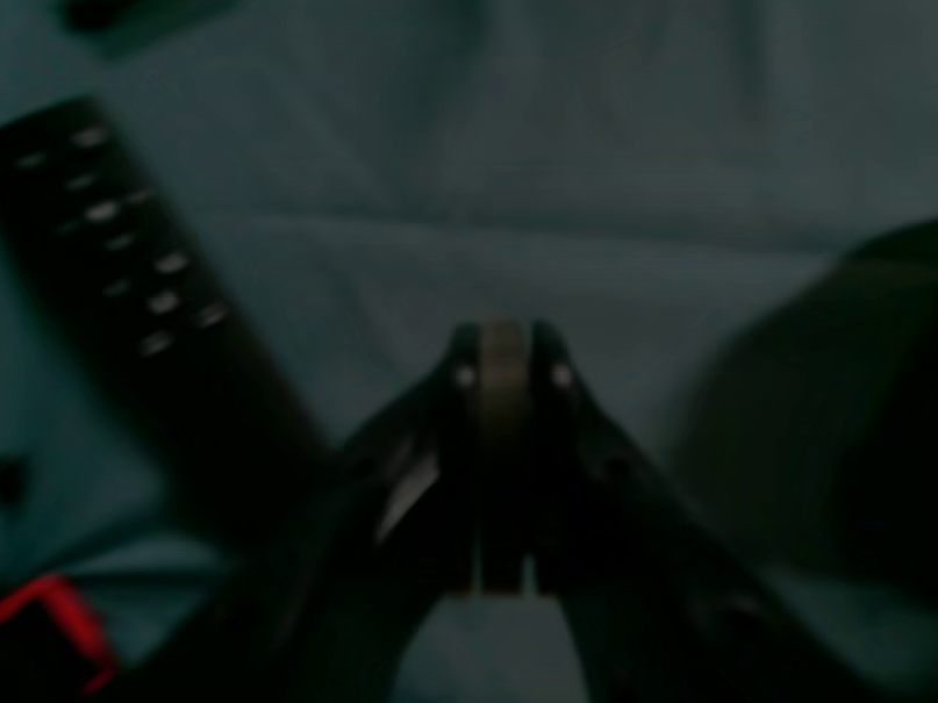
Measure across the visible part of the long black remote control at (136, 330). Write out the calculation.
Actual size ≈ 4.9 cm
Edge pixels: (83, 367), (216, 277)
Size in the image = sqrt((216 - 83)^2 + (367 - 277)^2) = 161 px
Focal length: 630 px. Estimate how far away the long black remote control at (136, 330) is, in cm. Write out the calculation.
Distance = focal length * actual size / size in the image = 630 * 4.9 / 161 = 19.2 cm
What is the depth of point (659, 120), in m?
0.241
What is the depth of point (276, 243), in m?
0.214
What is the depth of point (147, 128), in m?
0.212
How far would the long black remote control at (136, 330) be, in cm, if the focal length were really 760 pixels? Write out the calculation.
Distance = focal length * actual size / size in the image = 760 * 4.9 / 161 = 23.1 cm
